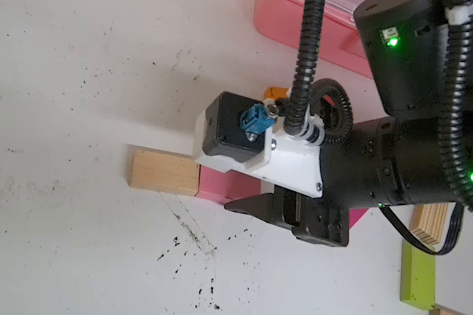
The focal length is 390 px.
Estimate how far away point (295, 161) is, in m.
0.26
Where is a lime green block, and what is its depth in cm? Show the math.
Position in the image: (418, 265)
Opposite edges: (417, 307), (420, 251)
Span in pixels = √((420 − 417)² + (307 − 251)²) = 56 px
Real span ≈ 5.2 cm
Depth = focal length × real span ÷ span in pixels = 390 × 5.2 ÷ 56 = 36.2 cm
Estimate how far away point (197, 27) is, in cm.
42.7
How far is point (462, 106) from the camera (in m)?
0.19
